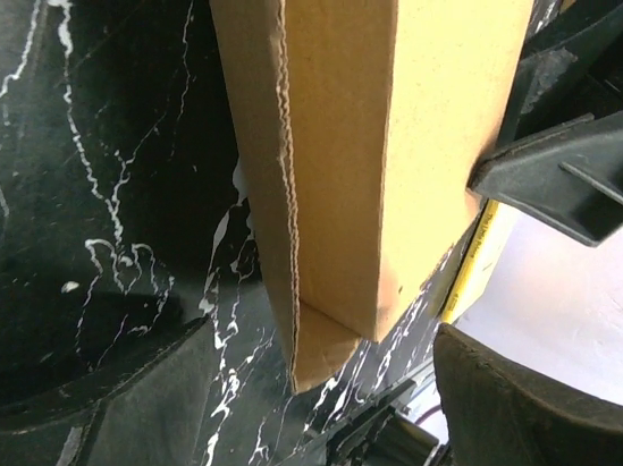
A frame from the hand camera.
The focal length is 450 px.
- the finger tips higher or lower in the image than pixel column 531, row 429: higher
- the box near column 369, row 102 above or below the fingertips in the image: above
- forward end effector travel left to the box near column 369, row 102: 0.007 meters
